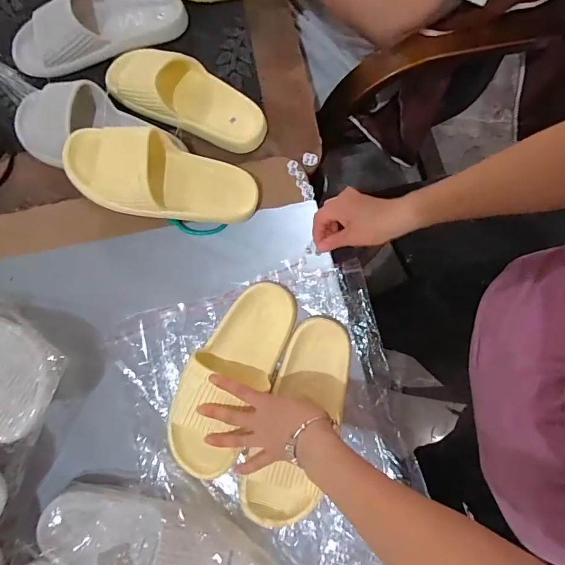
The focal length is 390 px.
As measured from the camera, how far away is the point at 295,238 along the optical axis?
565 mm

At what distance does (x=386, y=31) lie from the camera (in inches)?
25.84

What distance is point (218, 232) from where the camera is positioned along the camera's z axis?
1.827ft

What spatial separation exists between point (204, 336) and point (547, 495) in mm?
396

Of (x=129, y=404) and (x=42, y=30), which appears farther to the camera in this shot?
(x=42, y=30)

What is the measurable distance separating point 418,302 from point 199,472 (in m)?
0.56

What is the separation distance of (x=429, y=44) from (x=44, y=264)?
0.74 meters

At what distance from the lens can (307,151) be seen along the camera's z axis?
60.9 centimetres

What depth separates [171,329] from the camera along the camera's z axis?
514mm

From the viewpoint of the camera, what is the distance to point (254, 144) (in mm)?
584

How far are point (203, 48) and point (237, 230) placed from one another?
12.12 inches

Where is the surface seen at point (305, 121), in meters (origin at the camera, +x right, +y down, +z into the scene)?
(0.036, -0.251, 0.630)

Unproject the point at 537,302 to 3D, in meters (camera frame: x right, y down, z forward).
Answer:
(0.239, 0.020, 0.374)

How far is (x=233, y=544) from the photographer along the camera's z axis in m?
0.42

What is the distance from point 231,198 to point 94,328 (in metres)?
0.25

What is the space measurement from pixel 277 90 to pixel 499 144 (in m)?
1.19

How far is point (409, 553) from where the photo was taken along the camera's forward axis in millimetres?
259

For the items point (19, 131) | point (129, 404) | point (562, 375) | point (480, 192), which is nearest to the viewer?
point (562, 375)

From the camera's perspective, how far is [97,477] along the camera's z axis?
1.541ft

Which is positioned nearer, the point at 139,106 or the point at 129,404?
the point at 129,404

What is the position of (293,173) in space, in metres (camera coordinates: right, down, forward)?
(0.016, -0.160, 0.589)

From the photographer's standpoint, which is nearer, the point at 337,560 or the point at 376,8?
the point at 337,560

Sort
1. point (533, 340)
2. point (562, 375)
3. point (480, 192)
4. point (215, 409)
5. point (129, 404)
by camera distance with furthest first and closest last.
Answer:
point (129, 404) > point (215, 409) > point (480, 192) > point (533, 340) > point (562, 375)
